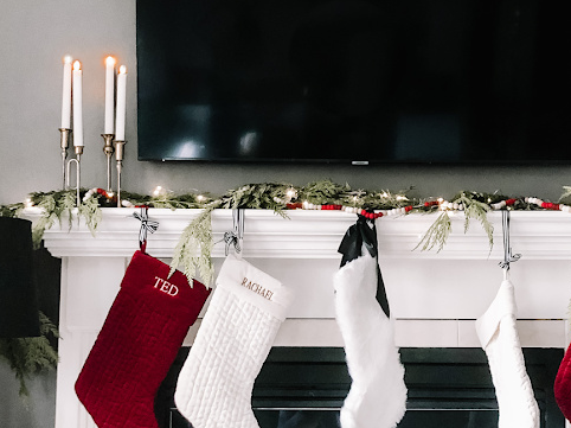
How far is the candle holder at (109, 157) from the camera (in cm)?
180.2
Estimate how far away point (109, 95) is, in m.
1.748
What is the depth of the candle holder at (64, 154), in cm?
180.0
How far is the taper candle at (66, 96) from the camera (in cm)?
175.0
